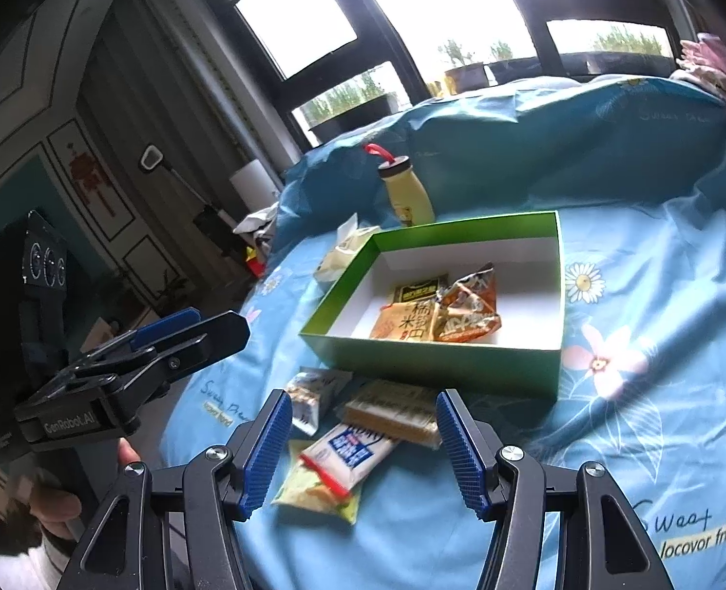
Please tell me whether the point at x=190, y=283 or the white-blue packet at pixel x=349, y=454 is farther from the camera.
the point at x=190, y=283
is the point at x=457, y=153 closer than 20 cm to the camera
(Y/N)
N
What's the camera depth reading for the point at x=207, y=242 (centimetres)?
191.7 cm
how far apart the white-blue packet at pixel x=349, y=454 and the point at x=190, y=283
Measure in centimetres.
250.6 cm
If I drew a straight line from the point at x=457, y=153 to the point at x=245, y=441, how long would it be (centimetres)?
58.8 cm
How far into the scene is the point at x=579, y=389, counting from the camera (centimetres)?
19.6 cm
